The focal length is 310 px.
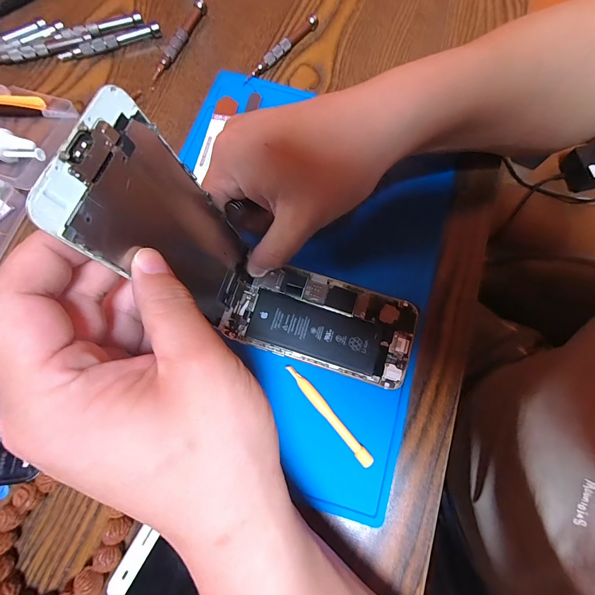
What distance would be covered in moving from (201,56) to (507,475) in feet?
1.656

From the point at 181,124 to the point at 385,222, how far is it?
200 millimetres

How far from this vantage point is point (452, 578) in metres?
0.341

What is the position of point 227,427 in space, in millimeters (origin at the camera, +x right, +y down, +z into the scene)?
(-25, 46, 111)

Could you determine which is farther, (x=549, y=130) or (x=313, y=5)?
(x=313, y=5)

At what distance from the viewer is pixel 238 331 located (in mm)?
225

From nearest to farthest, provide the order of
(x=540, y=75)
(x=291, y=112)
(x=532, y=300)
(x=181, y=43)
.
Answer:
(x=291, y=112), (x=540, y=75), (x=181, y=43), (x=532, y=300)

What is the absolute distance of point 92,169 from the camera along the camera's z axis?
116 mm

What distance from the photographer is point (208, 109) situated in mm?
281

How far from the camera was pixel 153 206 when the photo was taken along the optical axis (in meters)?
0.205

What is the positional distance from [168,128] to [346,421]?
284 mm

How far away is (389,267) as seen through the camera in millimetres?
245

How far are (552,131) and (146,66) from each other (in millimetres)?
352

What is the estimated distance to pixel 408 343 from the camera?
0.743 ft

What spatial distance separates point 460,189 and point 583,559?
27.7cm

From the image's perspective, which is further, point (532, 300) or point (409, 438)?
point (532, 300)

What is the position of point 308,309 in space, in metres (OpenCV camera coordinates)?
(0.008, 0.009, 0.232)

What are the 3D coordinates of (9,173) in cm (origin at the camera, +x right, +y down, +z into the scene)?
(-24.1, -10.4, 25.9)

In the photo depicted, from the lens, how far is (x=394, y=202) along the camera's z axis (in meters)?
0.255

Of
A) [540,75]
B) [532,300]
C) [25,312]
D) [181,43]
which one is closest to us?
[25,312]

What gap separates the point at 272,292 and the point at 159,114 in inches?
7.78

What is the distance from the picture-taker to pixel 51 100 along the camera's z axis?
0.880 ft

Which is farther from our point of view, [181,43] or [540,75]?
[181,43]
